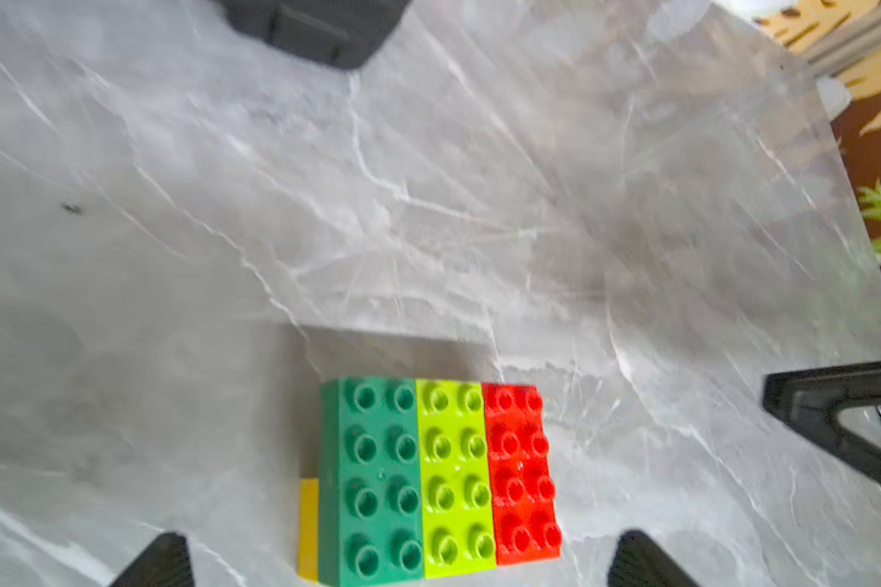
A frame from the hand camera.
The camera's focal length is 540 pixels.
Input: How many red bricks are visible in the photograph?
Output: One
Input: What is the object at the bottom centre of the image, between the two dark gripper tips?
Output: A block of studded toy bricks
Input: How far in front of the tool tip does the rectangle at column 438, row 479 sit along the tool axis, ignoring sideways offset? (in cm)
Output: Around 8.0 cm to go.
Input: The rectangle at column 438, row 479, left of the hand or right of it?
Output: Right, judging by the image.
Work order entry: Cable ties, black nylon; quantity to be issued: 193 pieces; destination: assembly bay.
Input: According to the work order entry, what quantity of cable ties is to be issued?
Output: 193 pieces
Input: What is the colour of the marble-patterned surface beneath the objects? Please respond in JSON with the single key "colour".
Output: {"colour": "grey"}
